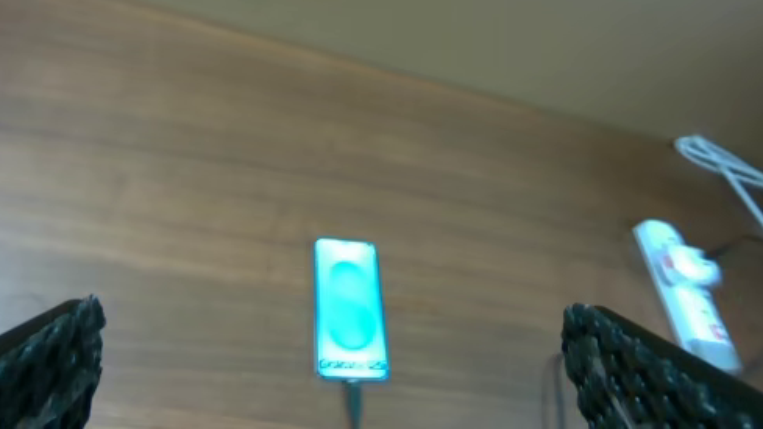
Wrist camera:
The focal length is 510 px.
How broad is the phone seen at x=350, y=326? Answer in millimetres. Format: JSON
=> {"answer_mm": 71}
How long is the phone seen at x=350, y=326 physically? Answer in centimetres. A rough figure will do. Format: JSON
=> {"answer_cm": 14}
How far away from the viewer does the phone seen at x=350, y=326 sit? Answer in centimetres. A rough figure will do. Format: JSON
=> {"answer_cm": 50}
